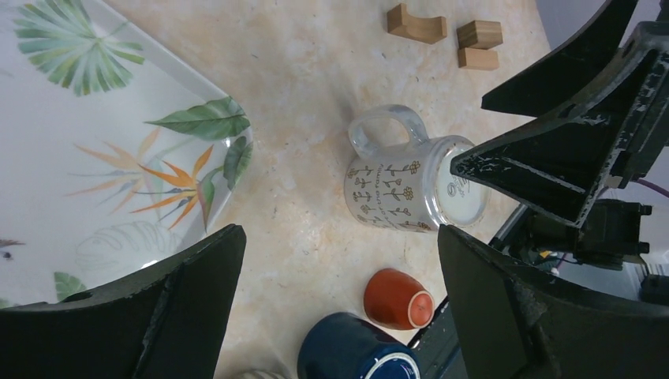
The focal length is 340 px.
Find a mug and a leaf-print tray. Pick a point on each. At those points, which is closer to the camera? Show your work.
Mug: pixel (405, 193), depth ≈ 28.7 cm
Leaf-print tray: pixel (126, 138), depth ≈ 25.4 cm
Depths: 25.4 < 28.7
Closer to the camera: leaf-print tray
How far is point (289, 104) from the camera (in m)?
0.333
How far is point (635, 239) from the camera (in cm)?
40.5
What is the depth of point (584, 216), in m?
0.181
